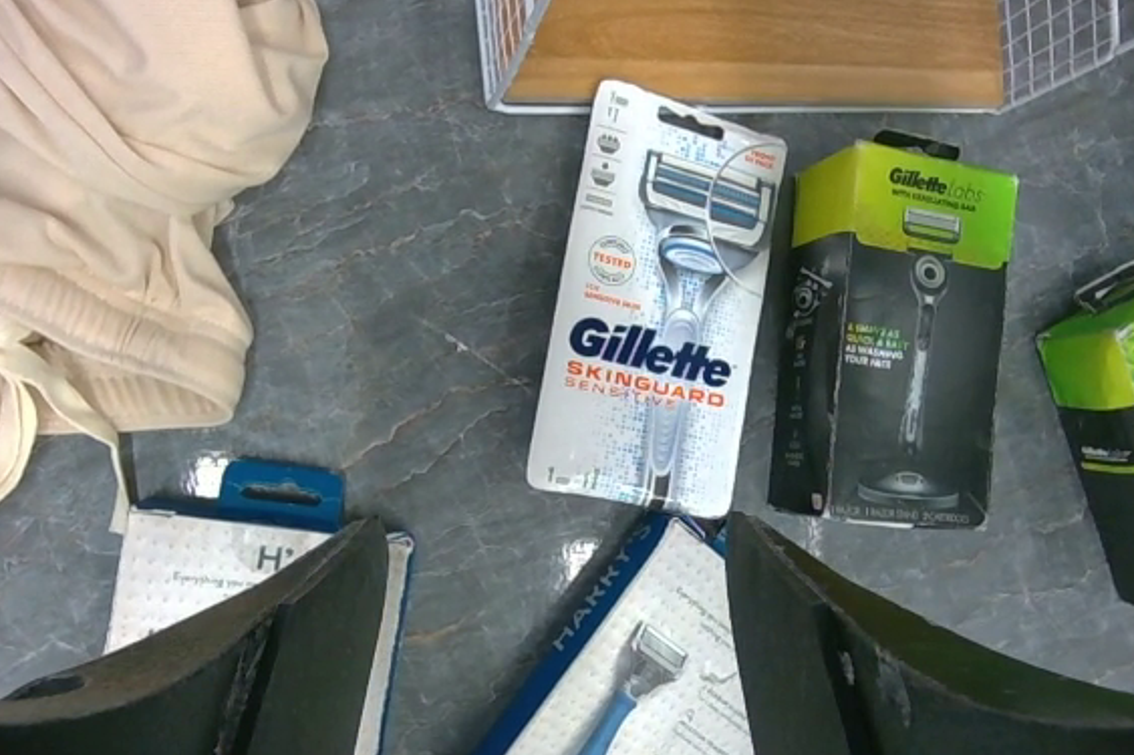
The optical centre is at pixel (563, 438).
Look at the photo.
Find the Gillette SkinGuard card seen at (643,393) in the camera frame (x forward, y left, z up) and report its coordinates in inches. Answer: (14.9, -1.5, 0.8)
